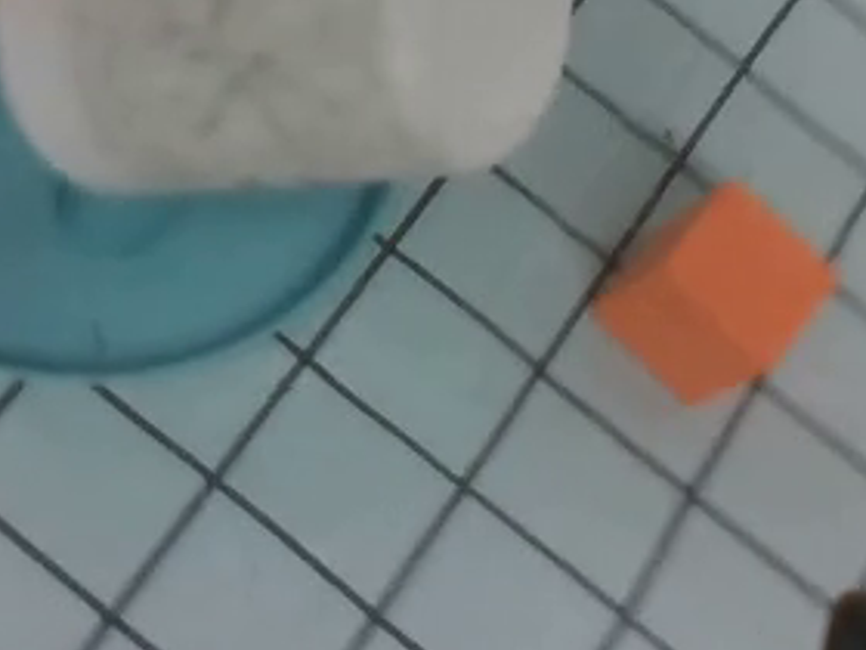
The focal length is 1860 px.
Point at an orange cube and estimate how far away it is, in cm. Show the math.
Location: (712, 286)
Edges: (644, 369), (791, 223)
Apparent size = √((791 - 644)² + (369 - 223)²) = 207 px
Physical size ≈ 5.2 cm
Depth = focal length · physical size / apparent size = 1860 · 5.2 / 207 = 46.7 cm
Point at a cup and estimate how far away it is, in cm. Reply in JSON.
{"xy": [276, 1], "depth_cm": 32.2}
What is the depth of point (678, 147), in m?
0.53
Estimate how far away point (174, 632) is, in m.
0.42
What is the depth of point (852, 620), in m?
0.11
